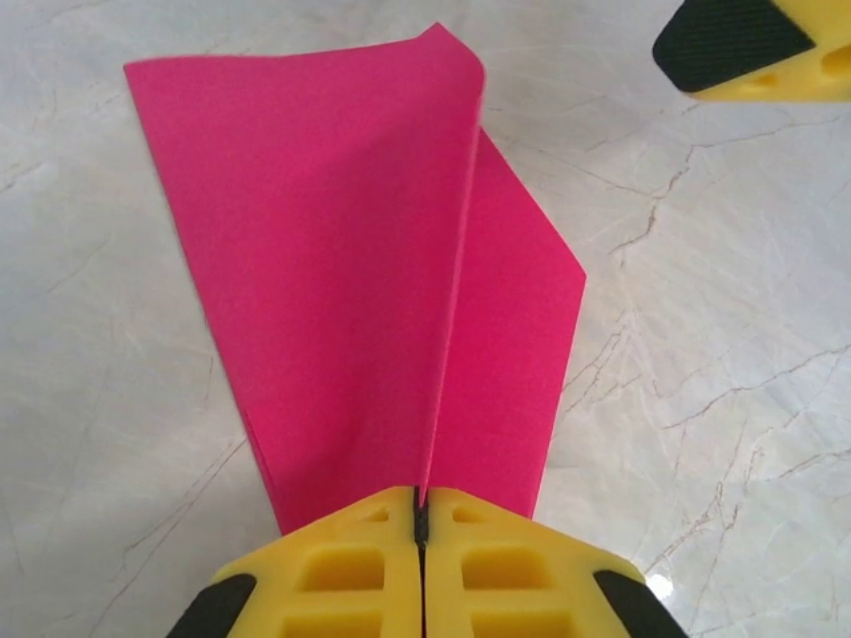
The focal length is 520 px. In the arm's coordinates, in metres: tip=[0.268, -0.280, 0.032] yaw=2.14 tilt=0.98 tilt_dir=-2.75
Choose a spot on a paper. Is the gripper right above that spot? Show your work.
Paper: pixel (388, 286)
Going straight down, the gripper lands at: (402, 529)
Offset right in the image ≈ -0.004 m
Offset up in the image ≈ 0.056 m
Image right, in the arm's axes = (cos(yaw), sin(yaw)) = (cos(2.14), sin(2.14)) = (-0.539, 0.842)
Image up, in the arm's axes = (-sin(yaw), cos(yaw)) = (-0.842, -0.539)
Move = offset right × image right + offset up × image up = -0.004 × (-0.539, 0.842) + 0.056 × (-0.842, -0.539) = (-0.045, -0.034) m
Target = tip + move = (0.268, -0.280) + (-0.045, -0.034) = (0.223, -0.314) m
Length of the move = √((-0.045)² + (-0.034)²) = 0.056 m
Lined up (within 0.02 m)? 0.056 ≥ 0.02, so no
